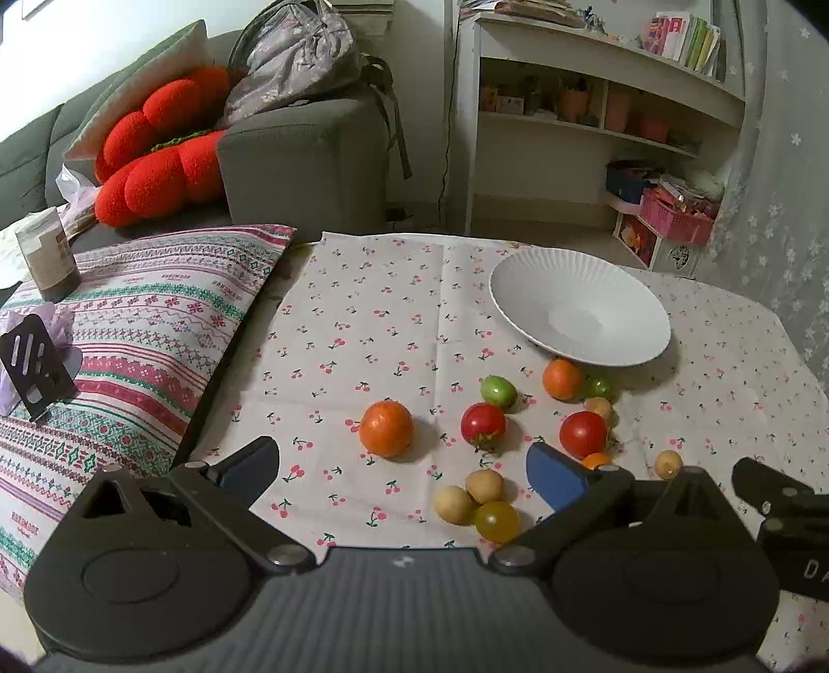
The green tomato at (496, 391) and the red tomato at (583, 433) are 8.2 centimeters apart.
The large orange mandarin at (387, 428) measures 4.0 centimeters across.
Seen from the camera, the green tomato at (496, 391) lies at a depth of 31.8 centimeters.
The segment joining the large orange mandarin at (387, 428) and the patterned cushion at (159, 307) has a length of 26.4 centimeters.
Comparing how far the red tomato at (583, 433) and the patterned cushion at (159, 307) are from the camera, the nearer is the red tomato.
